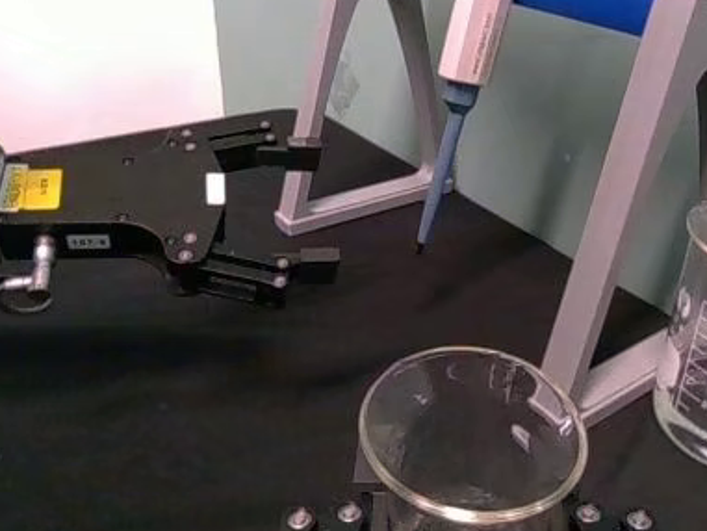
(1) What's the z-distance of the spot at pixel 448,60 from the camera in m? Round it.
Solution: 0.38 m
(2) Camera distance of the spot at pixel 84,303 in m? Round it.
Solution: 0.50 m
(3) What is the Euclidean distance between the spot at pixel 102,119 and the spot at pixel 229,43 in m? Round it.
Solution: 0.21 m
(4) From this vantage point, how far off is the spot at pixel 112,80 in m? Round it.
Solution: 1.03 m
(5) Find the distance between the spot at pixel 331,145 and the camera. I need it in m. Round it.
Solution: 0.75 m
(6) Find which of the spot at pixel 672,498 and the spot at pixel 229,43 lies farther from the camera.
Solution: The spot at pixel 229,43
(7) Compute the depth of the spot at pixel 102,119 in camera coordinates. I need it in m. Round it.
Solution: 1.05 m
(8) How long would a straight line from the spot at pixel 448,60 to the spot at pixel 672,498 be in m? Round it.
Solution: 0.25 m
